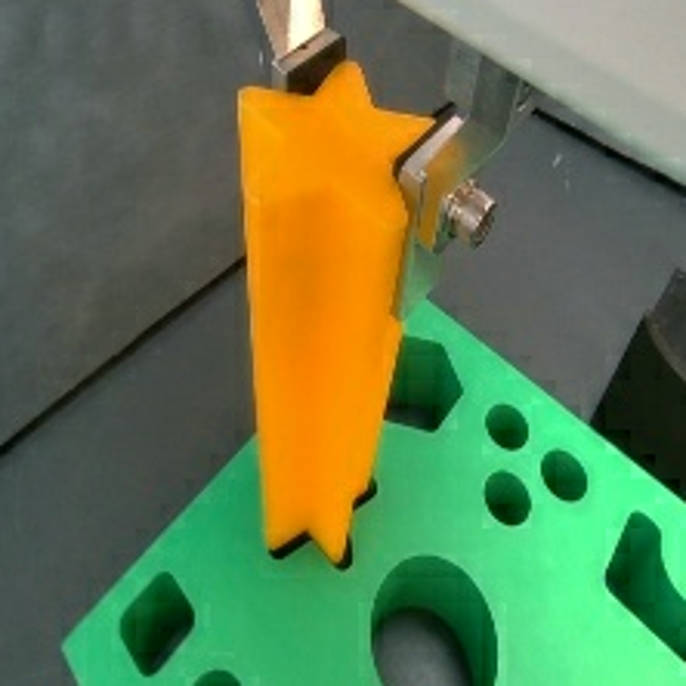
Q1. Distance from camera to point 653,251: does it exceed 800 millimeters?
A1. no

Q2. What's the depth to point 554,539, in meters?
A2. 0.226 meters

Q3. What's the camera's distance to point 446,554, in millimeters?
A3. 221 millimeters

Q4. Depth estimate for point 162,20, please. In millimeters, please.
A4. 350 millimeters

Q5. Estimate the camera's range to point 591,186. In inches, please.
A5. 17.6 inches

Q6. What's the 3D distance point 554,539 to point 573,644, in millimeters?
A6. 34 millimeters

